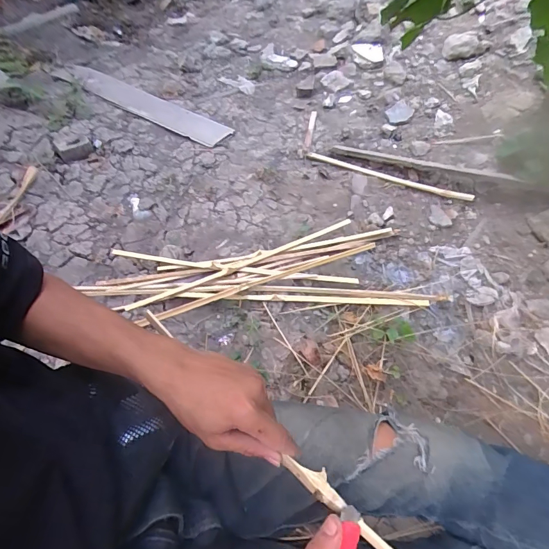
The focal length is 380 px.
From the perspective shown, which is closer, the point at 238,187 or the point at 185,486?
the point at 185,486

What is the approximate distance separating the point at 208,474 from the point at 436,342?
59.4 centimetres

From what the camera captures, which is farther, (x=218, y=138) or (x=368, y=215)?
(x=218, y=138)

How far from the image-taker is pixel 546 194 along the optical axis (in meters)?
0.974

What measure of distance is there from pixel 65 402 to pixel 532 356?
2.953 feet

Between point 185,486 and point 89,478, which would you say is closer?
point 89,478

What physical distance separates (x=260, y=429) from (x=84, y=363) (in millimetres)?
191

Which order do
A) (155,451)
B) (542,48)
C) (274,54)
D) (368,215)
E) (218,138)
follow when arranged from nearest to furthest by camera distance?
(155,451) < (542,48) < (368,215) < (218,138) < (274,54)

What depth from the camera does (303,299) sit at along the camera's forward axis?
3.002 feet

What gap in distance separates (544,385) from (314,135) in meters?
0.922

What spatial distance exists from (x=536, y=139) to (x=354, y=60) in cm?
69.0

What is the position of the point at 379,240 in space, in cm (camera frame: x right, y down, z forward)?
(27.9, -9.1, 102.5)

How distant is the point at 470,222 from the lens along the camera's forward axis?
41.07 inches

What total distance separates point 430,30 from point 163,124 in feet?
3.527

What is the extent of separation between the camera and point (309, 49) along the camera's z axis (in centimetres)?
149.6

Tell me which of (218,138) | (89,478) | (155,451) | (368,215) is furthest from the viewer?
(218,138)

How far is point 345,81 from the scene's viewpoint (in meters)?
1.370

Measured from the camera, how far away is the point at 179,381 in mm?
350

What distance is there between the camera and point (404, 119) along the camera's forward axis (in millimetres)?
1260

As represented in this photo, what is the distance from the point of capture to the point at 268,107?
132.5cm

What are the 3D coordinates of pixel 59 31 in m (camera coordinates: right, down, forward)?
(-0.925, -1.046, 1.653)

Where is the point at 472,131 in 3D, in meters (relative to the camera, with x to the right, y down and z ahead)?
(0.619, -0.447, 1.200)

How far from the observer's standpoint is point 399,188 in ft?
3.677
